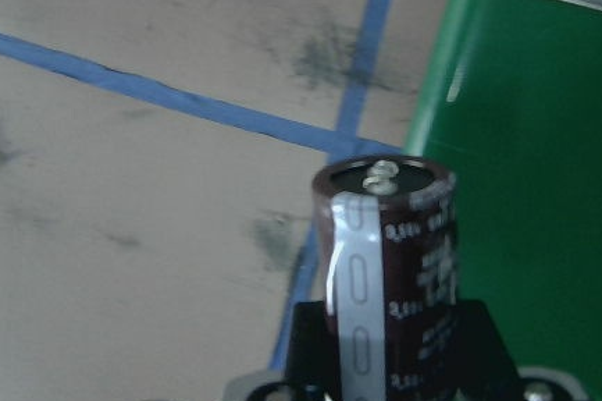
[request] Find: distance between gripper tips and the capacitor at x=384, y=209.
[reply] 5.7 cm
